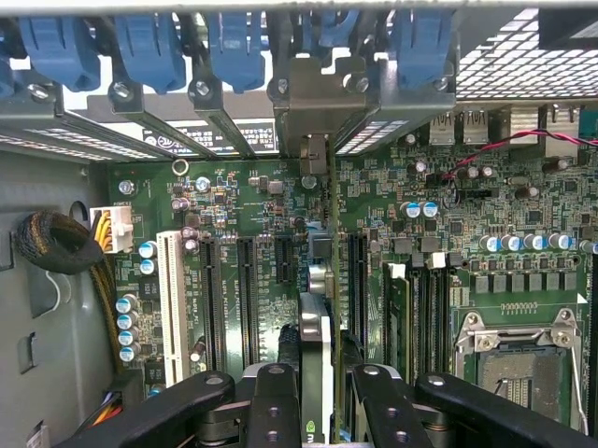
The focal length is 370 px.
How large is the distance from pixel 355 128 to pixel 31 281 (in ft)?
0.47

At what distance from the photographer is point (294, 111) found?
0.312 feet

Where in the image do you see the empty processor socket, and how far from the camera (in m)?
(515, 358), 0.214 m

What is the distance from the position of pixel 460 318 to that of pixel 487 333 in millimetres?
17

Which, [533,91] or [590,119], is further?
[590,119]

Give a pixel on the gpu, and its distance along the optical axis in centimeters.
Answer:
[316,364], 12.8 centimeters

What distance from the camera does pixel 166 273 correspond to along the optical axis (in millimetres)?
193

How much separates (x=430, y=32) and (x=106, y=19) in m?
0.07

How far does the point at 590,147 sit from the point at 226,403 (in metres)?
0.24

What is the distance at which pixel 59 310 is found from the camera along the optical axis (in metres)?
0.17

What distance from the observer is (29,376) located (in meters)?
0.15

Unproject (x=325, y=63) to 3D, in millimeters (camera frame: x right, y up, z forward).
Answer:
(7, 42, 92)

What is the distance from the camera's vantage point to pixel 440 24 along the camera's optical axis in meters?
0.08

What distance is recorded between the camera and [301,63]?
0.09 metres

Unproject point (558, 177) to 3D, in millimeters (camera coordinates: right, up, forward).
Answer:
(149, 29, 208)

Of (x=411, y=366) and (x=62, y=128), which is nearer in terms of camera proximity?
(x=62, y=128)

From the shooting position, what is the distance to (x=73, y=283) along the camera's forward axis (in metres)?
0.18

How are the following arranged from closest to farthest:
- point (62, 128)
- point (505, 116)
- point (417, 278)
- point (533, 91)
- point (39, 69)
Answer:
point (39, 69), point (62, 128), point (533, 91), point (505, 116), point (417, 278)

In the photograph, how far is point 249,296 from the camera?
0.21 metres

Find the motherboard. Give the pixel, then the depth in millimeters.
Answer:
[252,196], 204 millimeters
